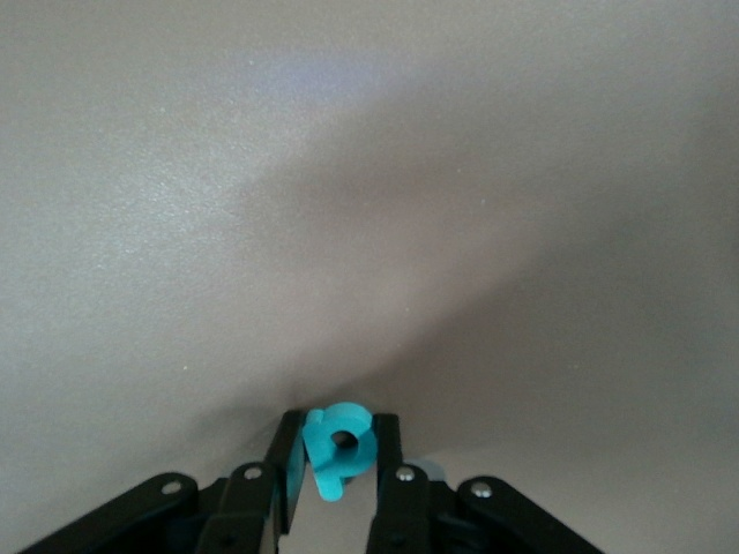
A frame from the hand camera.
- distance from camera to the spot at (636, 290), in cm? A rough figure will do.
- 15 cm
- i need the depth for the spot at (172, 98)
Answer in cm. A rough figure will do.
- 14 cm
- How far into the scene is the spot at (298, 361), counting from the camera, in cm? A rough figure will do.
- 15 cm
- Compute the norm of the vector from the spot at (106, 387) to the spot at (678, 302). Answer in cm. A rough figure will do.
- 20 cm
